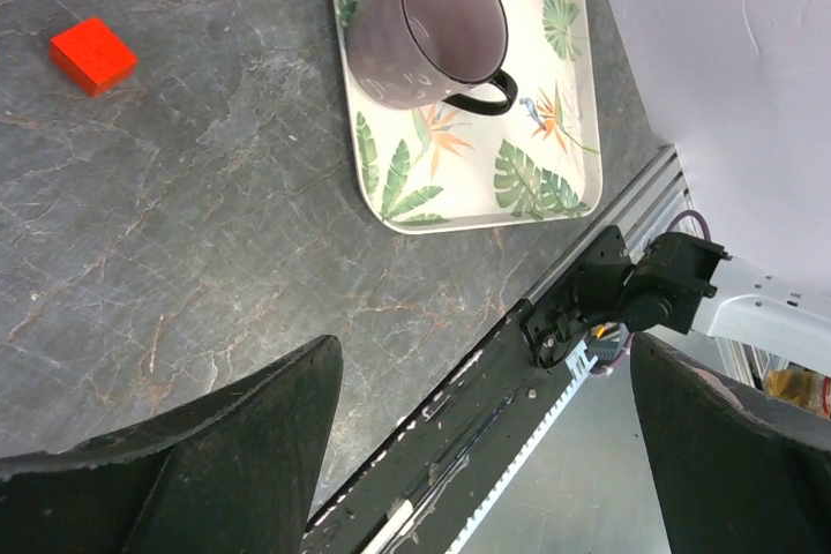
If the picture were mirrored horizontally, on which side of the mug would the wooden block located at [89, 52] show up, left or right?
right
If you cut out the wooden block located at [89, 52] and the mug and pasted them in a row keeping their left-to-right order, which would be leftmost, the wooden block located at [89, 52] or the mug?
the wooden block
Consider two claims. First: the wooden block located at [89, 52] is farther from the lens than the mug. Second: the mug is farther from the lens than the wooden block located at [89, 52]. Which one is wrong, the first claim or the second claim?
the first claim
